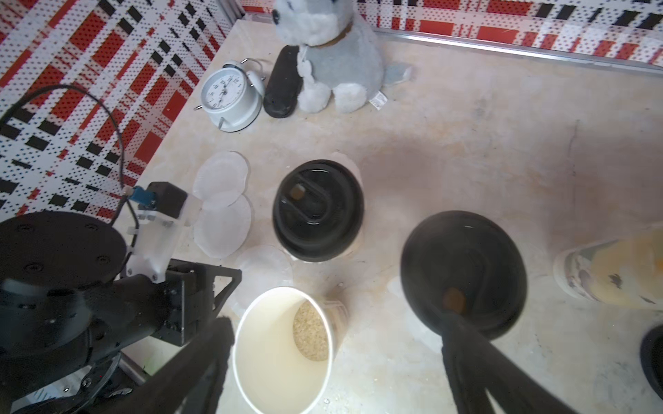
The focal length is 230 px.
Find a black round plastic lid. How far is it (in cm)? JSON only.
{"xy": [461, 259], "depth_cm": 16.9}
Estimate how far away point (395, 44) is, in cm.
47.9
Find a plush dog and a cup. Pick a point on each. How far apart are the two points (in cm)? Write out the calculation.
Plush dog: pixel (339, 59), depth ≈ 36.5 cm
Cup: pixel (281, 381), depth ≈ 22.2 cm
Offset in the image plane ≈ 37.5 cm
Depth offset = 36.5 - 22.2 = 14.3 cm
Total distance = √(offset in the image plane² + depth offset²) = √(37.5² + 14.3²) = 40.1 cm
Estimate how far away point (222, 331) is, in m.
0.091
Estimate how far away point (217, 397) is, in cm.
8.6
